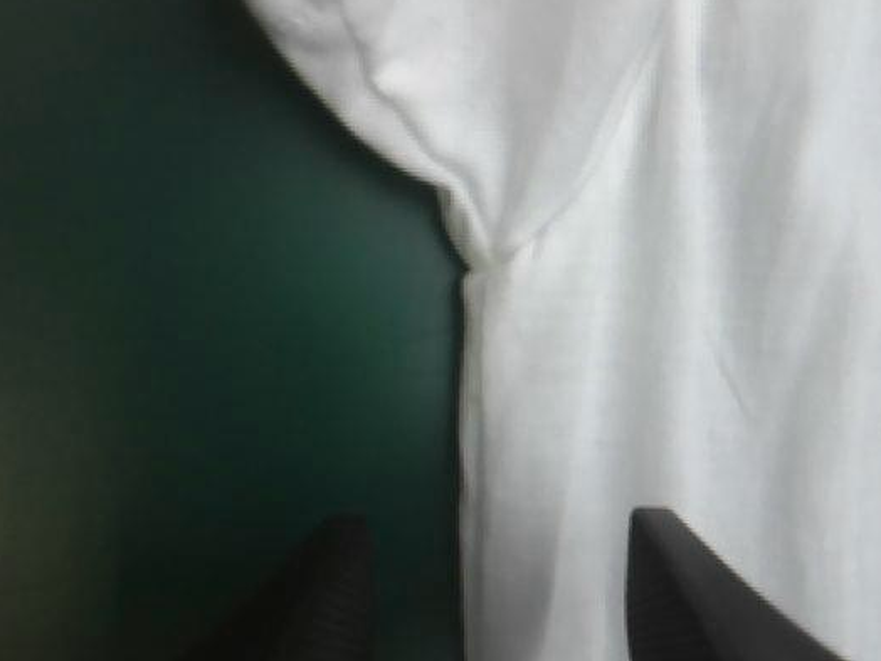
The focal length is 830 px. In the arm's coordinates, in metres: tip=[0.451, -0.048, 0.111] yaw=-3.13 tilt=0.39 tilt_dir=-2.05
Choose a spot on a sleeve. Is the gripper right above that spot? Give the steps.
Sleeve: pixel (468, 91)
Going straight down, the gripper lands at: (473, 527)
Gap right in the image ≈ 0.001 m
Gap up in the image ≈ 0.076 m
Image right, in the arm's axes = (cos(yaw), sin(yaw)) = (cos(-3.13), sin(-3.13)) = (-1.000, -0.012)
Image up, in the arm's axes = (-sin(yaw), cos(yaw)) = (0.012, -1.000)
Move = gap right * image right + gap up * image up = 0.001 * (-1.000, -0.012) + 0.076 * (0.012, -1.000) = (0.000, -0.076) m
Target = tip + move = (0.451, -0.048) + (0.000, -0.076) = (0.451, -0.124) m
Length of the move = sqrt(0.000^2 + (-0.076)^2) = 0.076 m
Lined up (within 0.02 m)? 0.076 >= 0.02, so no
